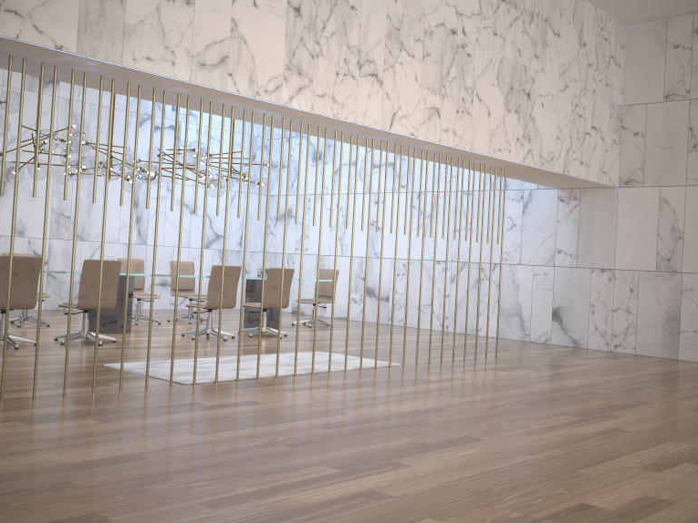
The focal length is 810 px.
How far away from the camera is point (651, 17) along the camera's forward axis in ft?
39.3

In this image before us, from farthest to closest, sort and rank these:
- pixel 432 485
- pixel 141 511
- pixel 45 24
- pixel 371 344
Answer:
pixel 371 344
pixel 45 24
pixel 432 485
pixel 141 511

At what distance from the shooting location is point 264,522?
345 centimetres

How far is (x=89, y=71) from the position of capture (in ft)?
20.5

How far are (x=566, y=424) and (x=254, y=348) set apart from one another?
4762mm

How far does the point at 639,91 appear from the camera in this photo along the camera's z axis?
40.0 feet

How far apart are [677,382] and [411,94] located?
436 cm

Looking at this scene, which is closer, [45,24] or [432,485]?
[432,485]

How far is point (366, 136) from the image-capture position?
8.72 meters

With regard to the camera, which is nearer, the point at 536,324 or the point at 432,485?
the point at 432,485

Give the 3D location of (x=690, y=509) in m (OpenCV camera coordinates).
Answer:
(1.67, 1.22, 4.04)

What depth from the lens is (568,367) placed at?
9911mm

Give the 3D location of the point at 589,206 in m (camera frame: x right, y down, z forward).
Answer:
(3.75, -0.86, 12.66)

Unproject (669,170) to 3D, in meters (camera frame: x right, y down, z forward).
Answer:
(4.67, -1.33, 11.86)

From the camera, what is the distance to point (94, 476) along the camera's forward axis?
3985 mm

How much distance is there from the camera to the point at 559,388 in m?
8.03

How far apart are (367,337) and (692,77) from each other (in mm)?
6059

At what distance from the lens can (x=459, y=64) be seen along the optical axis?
9.18 m

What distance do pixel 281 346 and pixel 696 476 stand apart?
6.34m

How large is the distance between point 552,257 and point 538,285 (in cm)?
52

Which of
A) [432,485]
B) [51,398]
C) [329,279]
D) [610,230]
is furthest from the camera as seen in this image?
[329,279]

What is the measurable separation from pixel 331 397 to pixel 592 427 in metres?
2.05

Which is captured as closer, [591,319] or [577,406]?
[577,406]
